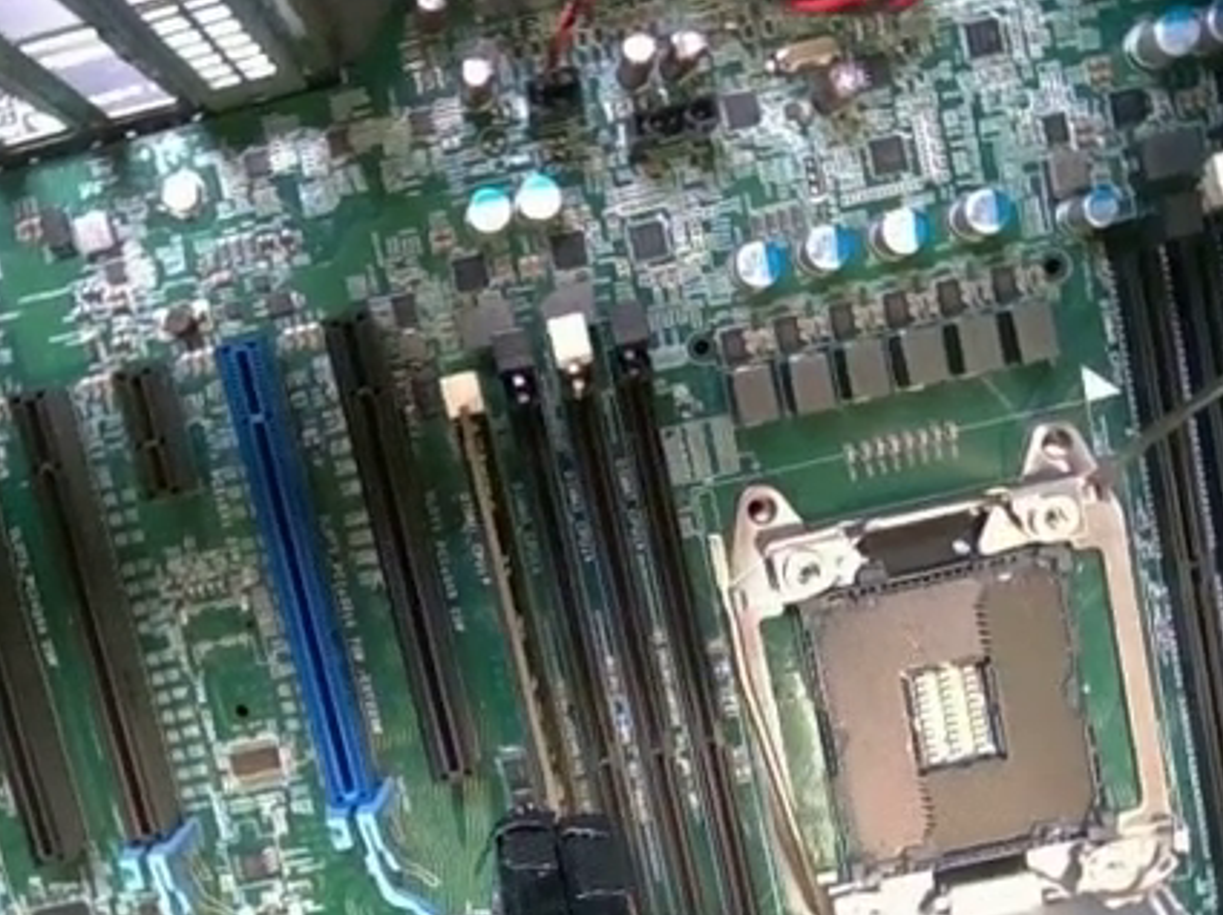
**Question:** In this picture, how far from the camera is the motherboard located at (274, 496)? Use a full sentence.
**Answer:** From the lens, the motherboard located at (274, 496) is about 211 mm away.

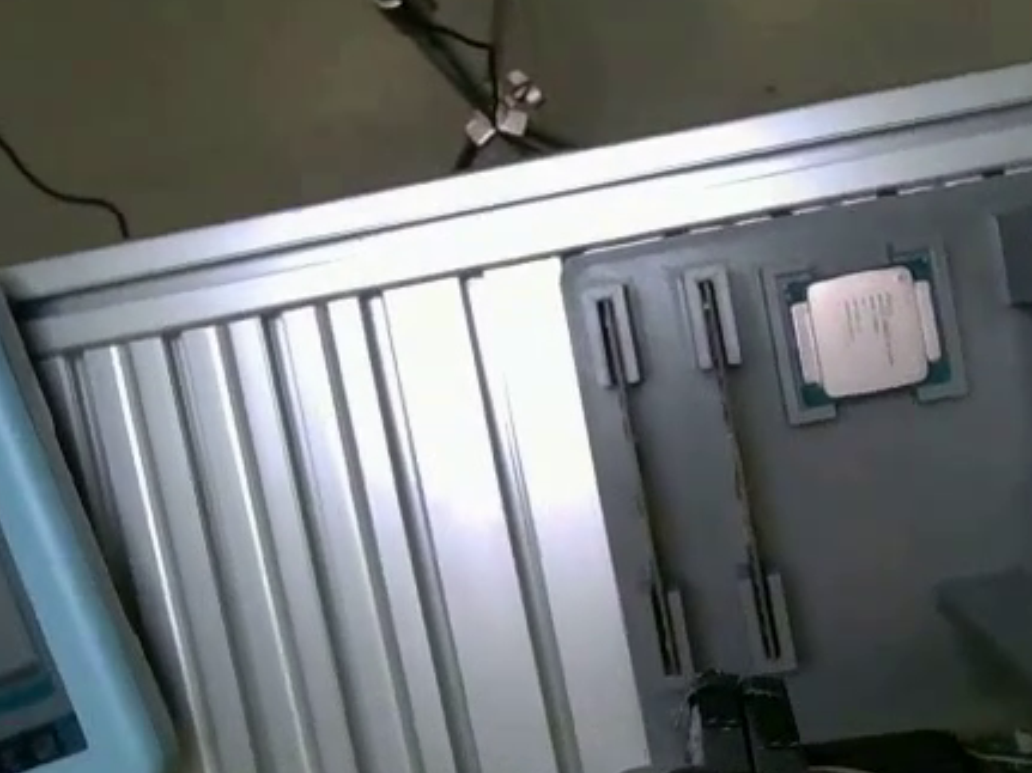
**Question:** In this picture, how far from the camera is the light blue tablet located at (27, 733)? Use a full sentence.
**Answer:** From the lens, the light blue tablet located at (27, 733) is about 332 mm away.

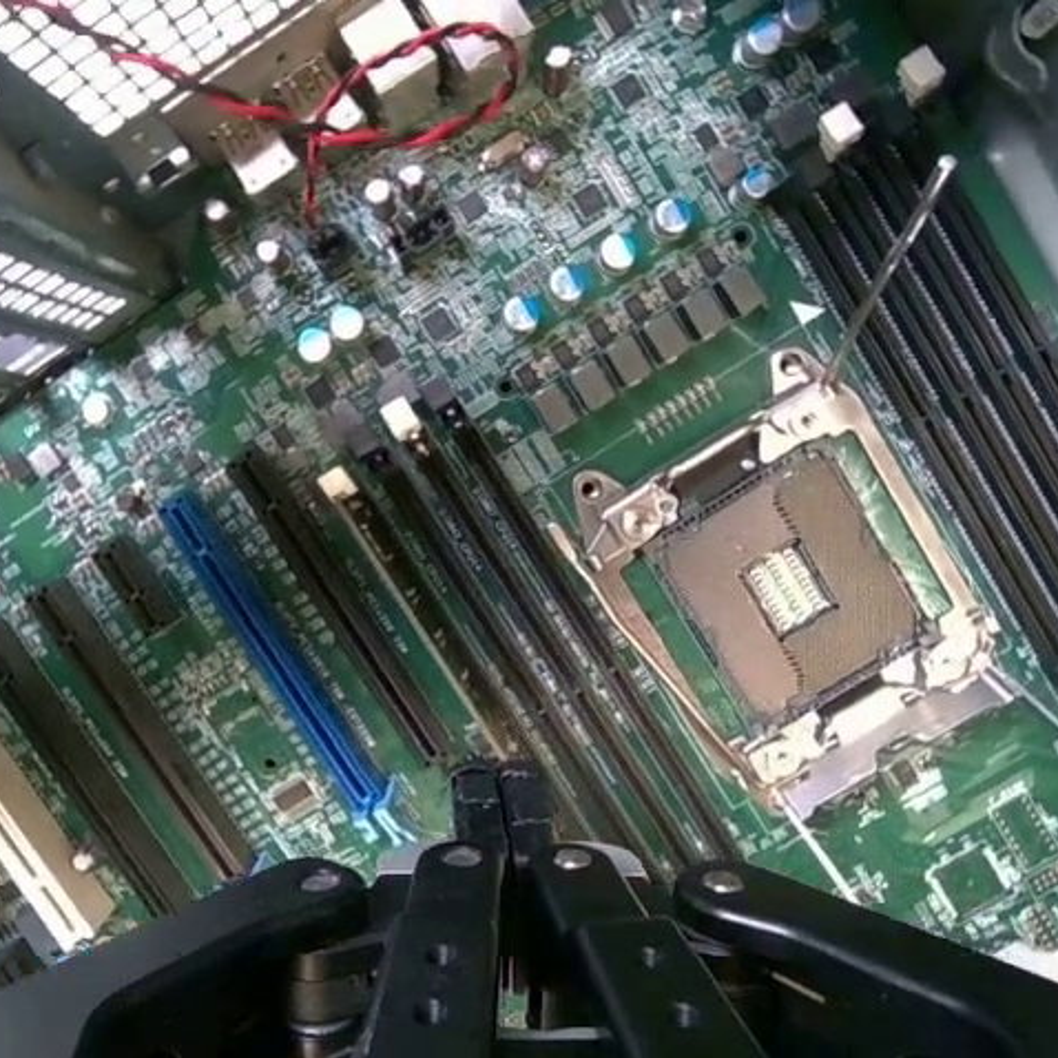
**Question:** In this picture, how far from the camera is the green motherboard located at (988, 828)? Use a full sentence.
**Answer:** From the lens, the green motherboard located at (988, 828) is about 219 mm away.

